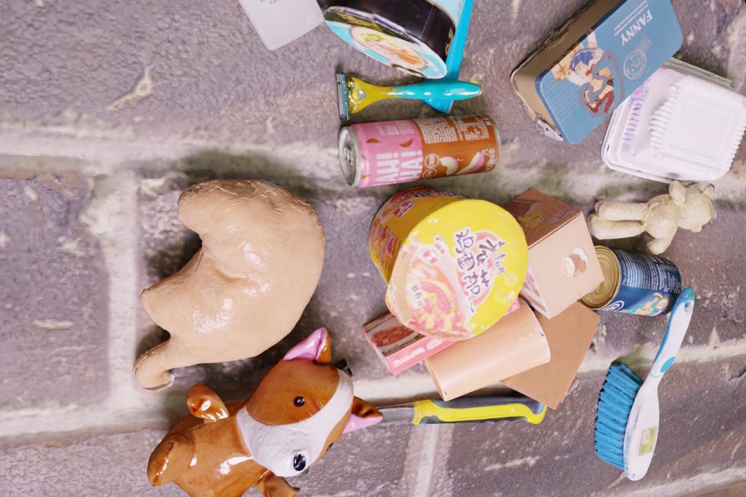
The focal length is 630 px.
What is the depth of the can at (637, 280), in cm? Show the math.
Edge pixels: (580, 300), (683, 288)
Actual size across the line of sight ≈ 12.5 cm
Size in the image = √((683 - 580)² + (300 - 288)²) = 104 px
Distance = focal length · actual size / size in the image = 630 · 12.5 / 104 = 75.7 cm
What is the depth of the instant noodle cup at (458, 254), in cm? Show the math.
Edge pixels: (370, 256), (528, 256)
Actual size across the line of sight ≈ 15.3 cm
Size in the image = 528 - 370 = 158 px
Distance = focal length · actual size / size in the image = 630 · 15.3 / 158 = 61.0 cm
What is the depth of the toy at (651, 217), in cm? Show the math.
Edge pixels: (593, 236), (714, 205)
Actual size across the line of sight ≈ 14.9 cm
Size in the image = √((714 - 593)² + (236 - 205)²) = 125 px
Distance = focal length · actual size / size in the image = 630 · 14.9 / 125 = 75.1 cm
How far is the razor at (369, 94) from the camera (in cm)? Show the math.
Edge pixels: (337, 94), (481, 94)
Actual size across the line of sight ≈ 13.1 cm
Size in the image = 481 - 337 = 144 px
Distance = focal length · actual size / size in the image = 630 · 13.1 / 144 = 57.3 cm
